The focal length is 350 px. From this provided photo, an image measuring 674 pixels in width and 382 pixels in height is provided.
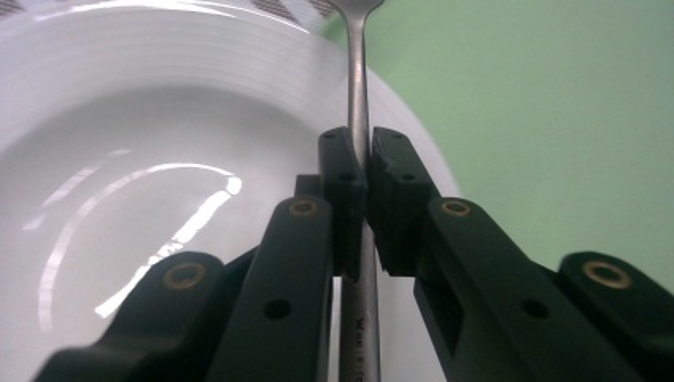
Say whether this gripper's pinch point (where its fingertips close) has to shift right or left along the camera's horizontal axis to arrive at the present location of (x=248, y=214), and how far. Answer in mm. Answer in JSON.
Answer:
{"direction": "left", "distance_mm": 42}

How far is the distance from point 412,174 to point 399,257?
0.070 feet

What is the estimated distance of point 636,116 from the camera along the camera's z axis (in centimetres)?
19.4

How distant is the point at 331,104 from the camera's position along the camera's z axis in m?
0.134

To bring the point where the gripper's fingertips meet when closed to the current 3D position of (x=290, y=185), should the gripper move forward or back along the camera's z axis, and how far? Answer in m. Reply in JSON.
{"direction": "forward", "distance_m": 0.038}

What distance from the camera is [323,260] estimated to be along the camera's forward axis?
0.065 meters

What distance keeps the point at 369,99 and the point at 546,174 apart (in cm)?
11.0

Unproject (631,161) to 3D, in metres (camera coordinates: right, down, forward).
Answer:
(0.164, -0.017, 0.190)

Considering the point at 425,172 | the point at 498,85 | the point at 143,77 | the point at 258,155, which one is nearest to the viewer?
the point at 425,172

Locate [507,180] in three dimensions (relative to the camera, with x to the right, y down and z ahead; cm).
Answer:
(8.7, -0.5, 17.6)

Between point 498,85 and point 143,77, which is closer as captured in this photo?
point 143,77

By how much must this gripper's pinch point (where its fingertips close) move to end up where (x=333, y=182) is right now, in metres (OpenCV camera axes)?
(-0.006, 0.002, -0.023)

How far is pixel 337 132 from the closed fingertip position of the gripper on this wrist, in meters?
0.015

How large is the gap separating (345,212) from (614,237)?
0.176 meters

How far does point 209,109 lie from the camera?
0.435ft

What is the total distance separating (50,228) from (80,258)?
0.015 m

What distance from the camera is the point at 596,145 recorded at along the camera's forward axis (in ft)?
0.614

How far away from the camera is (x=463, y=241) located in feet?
0.223

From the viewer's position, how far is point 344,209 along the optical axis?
8.5 cm

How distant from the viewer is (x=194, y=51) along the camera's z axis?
0.125 metres

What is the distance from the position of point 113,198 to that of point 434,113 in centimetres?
14.8

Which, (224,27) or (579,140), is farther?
(579,140)

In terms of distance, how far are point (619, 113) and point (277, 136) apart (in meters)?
0.191

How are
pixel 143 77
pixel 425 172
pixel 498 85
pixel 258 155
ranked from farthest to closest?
pixel 498 85
pixel 258 155
pixel 143 77
pixel 425 172

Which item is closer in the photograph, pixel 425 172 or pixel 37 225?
pixel 425 172

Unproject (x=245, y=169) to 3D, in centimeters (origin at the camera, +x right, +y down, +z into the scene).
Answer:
(-3.8, -0.9, 14.4)

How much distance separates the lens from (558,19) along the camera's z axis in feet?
0.630
